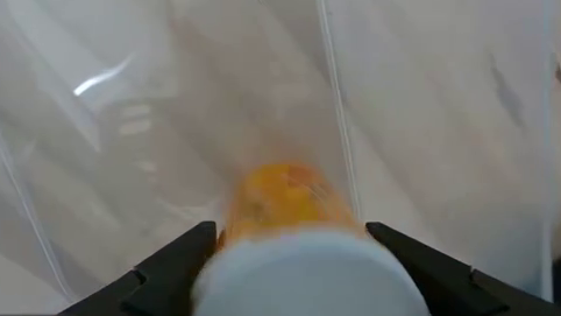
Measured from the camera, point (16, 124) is 13.1 centimetres away.
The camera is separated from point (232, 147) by 14.5 centimetres.
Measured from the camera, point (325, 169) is 15.3 centimetres away.
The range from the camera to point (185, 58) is 13.5 centimetres.
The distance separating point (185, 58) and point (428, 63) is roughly 9.2 centimetres.
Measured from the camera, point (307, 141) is 14.9 centimetres away.
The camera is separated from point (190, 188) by 14.6 centimetres.
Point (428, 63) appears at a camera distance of 14.9 centimetres.
